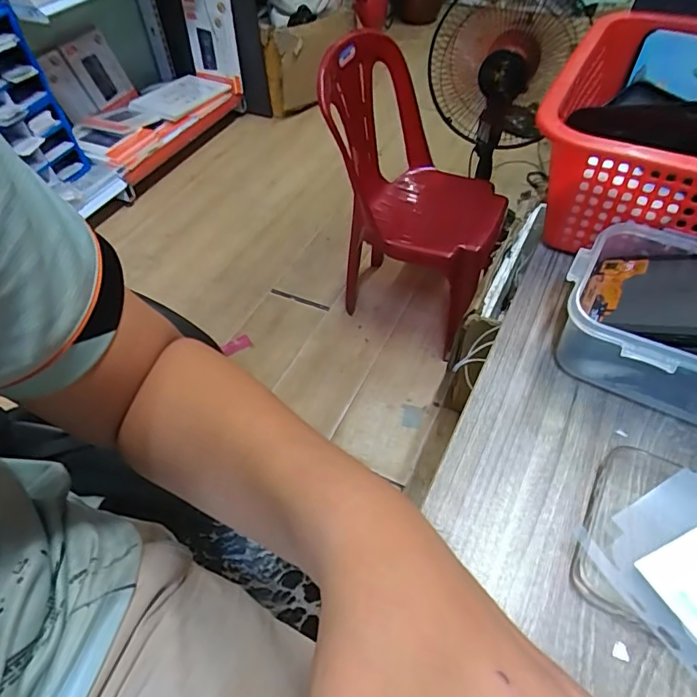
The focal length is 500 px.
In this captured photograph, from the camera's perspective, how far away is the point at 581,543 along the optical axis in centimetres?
21.9

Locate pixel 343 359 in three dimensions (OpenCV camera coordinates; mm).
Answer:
(-13, 28, 1273)

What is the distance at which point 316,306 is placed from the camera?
4.447 ft

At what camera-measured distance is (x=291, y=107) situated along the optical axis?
6.619 ft

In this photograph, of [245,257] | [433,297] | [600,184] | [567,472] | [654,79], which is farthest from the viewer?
[245,257]

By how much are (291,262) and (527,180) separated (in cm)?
81.7

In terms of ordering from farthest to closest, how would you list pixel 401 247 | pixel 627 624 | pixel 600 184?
pixel 401 247
pixel 600 184
pixel 627 624

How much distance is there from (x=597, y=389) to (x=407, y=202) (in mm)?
983

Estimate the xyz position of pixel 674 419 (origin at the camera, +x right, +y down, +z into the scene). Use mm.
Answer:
(174, 38, 265)

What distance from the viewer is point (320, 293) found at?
55.50 inches

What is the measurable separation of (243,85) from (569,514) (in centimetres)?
216.4

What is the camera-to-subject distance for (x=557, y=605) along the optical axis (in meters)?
0.214

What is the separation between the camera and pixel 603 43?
36.4 cm

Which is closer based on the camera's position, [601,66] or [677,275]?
[677,275]

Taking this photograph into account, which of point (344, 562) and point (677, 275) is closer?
point (344, 562)

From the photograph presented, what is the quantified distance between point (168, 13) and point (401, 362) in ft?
5.703

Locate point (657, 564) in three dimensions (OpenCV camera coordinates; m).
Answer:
(0.133, 0.093, 0.214)

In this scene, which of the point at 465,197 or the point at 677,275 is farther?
the point at 465,197

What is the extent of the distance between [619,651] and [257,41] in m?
2.176

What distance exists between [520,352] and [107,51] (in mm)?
2096

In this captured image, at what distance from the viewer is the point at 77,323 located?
0.265 metres

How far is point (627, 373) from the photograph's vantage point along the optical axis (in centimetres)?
26.5

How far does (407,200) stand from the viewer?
1.191 metres
